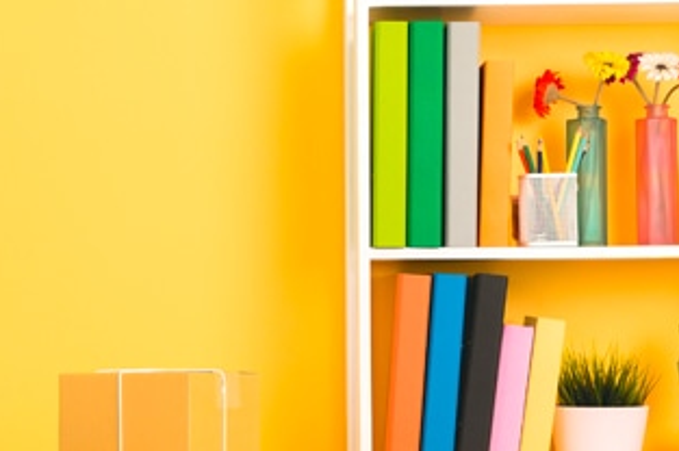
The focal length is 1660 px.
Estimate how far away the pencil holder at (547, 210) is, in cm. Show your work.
Edge pixels: (547, 172), (547, 246)
True span ≈ 11.9 cm
Apparent span = 246 - 172 = 74 px
Depth = focal length × true span / apparent span = 1660 × 11.9 / 74 = 266.9 cm
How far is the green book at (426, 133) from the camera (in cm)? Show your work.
Edge pixels: (427, 20), (424, 246)
True span ≈ 35.9 cm
Apparent span = √((427 - 424)² + (246 - 20)²) = 226 px
Depth = focal length × true span / apparent span = 1660 × 35.9 / 226 = 263.7 cm
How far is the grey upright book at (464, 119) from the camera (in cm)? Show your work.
Edge pixels: (464, 20), (461, 246)
True span ≈ 35.8 cm
Apparent span = √((464 - 461)² + (246 - 20)²) = 226 px
Depth = focal length × true span / apparent span = 1660 × 35.8 / 226 = 263.0 cm
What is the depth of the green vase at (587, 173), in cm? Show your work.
Edge pixels: (587, 103), (586, 246)
True span ≈ 23.4 cm
Apparent span = √((587 - 586)² + (246 - 103)²) = 143 px
Depth = focal length × true span / apparent span = 1660 × 23.4 / 143 = 271.6 cm
